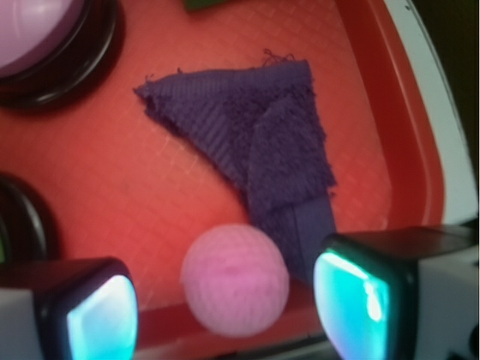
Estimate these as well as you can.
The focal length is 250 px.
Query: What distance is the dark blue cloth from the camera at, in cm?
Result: ~10.3 cm
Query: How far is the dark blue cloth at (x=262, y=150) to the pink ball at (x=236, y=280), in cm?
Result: ~5.2 cm
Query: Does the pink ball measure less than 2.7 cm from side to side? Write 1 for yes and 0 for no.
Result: 0
